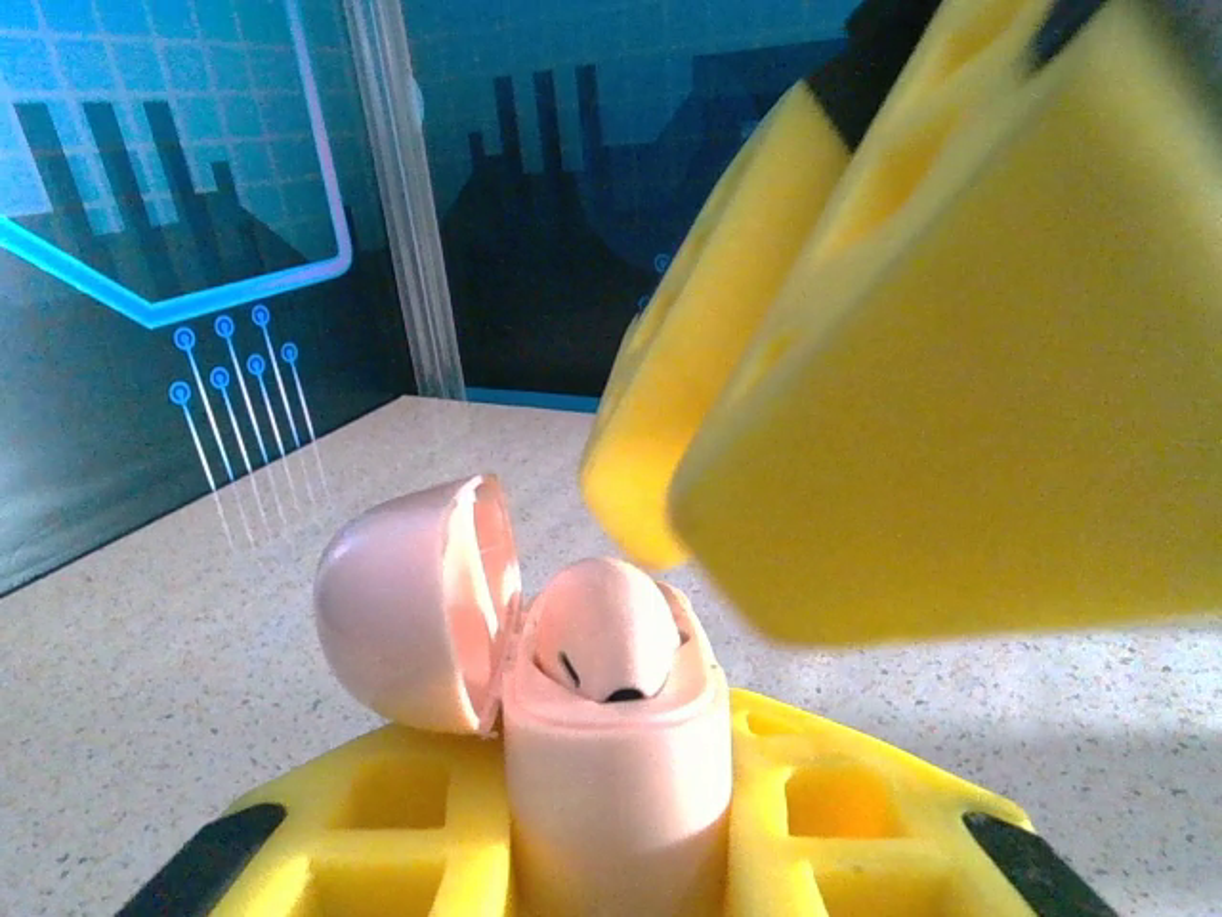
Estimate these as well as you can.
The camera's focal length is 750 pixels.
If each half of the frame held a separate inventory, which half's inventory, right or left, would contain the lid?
left
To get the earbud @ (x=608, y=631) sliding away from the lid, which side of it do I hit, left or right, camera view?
left
